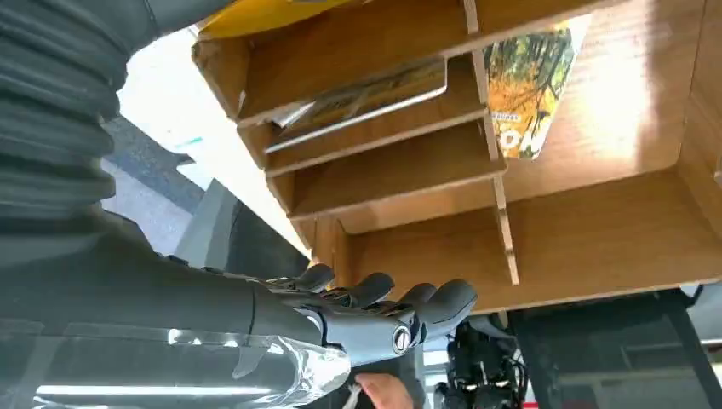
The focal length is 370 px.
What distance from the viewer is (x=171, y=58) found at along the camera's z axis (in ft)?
0.668

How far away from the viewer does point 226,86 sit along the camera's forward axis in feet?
0.494

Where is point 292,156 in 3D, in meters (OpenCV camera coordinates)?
(-0.031, -0.023, 0.166)

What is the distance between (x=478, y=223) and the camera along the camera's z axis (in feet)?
0.744

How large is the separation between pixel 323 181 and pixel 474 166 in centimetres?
7.3

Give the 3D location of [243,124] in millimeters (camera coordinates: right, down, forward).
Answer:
(-50, -35, 155)

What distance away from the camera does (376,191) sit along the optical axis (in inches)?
6.73

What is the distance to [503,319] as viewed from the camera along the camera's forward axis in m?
1.252

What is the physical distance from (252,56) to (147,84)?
0.088 meters

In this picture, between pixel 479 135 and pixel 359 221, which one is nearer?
pixel 479 135

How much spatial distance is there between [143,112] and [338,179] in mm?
140

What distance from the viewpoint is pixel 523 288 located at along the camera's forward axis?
0.200m

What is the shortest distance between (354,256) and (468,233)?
2.92 inches

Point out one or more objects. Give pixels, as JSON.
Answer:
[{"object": "box", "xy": [408, 204]}, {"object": "slotted card", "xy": [358, 96]}, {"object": "yellow card", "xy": [529, 95]}]

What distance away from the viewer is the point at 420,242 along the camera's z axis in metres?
0.233

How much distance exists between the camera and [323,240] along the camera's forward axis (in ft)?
0.708
